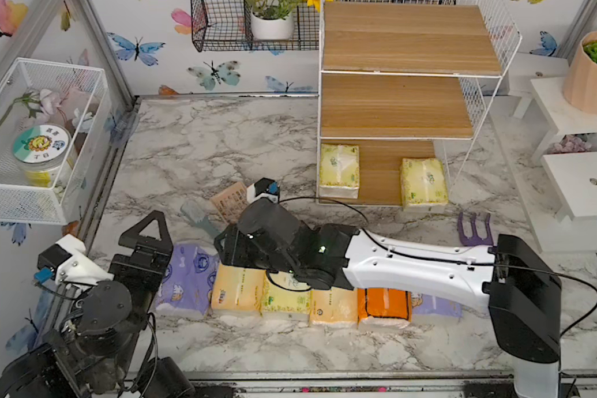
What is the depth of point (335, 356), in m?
0.811
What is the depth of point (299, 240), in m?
0.605
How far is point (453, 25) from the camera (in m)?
0.781
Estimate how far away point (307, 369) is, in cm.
80.0
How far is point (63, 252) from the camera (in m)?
0.546
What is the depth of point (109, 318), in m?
0.432
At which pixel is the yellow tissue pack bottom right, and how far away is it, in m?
(423, 179), 0.988 m
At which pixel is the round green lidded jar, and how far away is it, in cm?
(40, 150), 65.6 cm
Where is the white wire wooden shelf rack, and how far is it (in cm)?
(412, 63), 70.9 cm
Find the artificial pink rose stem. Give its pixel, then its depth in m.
(75, 92), 0.798 m
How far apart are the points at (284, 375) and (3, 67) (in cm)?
73.4
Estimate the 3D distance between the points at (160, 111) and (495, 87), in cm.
87.3
